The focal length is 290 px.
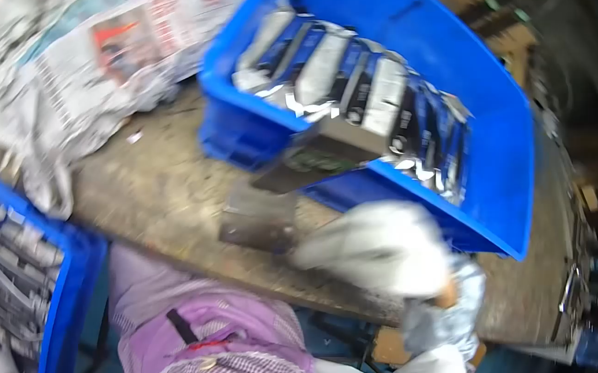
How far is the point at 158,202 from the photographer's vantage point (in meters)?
0.364

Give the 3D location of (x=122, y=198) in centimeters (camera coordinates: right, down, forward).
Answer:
(-24.8, 1.1, 34.7)

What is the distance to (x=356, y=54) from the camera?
1.439 feet

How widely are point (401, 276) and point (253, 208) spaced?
22.4cm

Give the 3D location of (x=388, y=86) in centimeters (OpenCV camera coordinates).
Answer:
(15.5, -17.8, 46.3)

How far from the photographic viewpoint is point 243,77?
0.344 m

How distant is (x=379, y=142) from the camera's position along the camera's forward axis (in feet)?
0.602

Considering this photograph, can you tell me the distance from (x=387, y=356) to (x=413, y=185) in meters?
0.734

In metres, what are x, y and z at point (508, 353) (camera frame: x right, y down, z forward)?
(2.279, 1.726, 2.044)

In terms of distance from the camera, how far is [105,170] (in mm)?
339

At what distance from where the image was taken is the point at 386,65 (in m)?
0.475

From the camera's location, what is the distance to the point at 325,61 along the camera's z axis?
42.3 cm

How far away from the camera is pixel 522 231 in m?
0.369

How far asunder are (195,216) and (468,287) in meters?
0.359

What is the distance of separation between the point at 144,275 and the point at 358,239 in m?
0.473

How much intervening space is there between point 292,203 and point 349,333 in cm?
106.8

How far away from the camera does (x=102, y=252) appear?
457 mm
